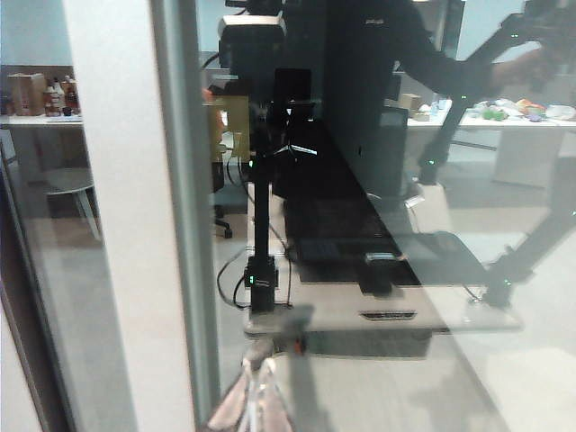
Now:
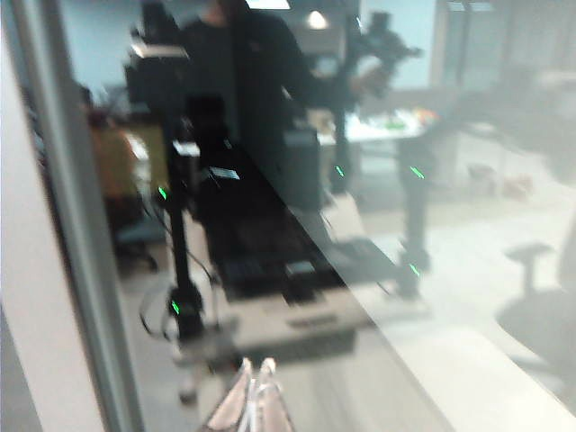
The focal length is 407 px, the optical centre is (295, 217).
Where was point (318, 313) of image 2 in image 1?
[392, 306]
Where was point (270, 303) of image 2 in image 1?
[343, 288]
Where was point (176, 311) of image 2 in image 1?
[251, 281]
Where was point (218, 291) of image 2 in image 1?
[293, 268]
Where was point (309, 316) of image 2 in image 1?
[381, 308]
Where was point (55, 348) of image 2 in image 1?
[154, 318]
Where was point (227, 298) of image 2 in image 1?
[300, 276]
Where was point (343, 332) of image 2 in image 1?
[416, 331]
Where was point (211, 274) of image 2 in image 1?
[288, 249]
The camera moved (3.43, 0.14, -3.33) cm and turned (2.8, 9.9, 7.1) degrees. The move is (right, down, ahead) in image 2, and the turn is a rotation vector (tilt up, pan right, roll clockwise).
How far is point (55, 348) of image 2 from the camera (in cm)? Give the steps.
Same point in image 1: (154, 318)
Lens distortion: small
With the camera's turn undone = (154, 318) rotated by (-2.8, -9.9, -7.1) degrees = (83, 371)
Parallax in x = 83 - 55 = 28 px
Pixels from centre = 83 - 295 = -212 px
Depth = (focal length * move right - pixels from centre * move ahead) / parallax = (407 * 3.43 - (-212) * (-3.33)) / 28 = (1396.01 - 705.96) / 28 = 690.05 / 28 = 24.6 cm
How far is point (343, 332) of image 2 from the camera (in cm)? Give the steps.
Same point in image 1: (416, 331)
Lens distortion: small
With the camera's turn undone = (416, 331) rotated by (-2.8, -9.9, -7.1) degrees = (358, 337)
Parallax in x = 358 - 343 = 15 px
Pixels from centre = 358 - 295 = 63 px
Depth = (focal length * move right - pixels from centre * move ahead) / parallax = (407 * 3.43 - 63 * (-3.33)) / 15 = (1396.01 - (-209.79)) / 15 = 1605.8 / 15 = 107.1 cm
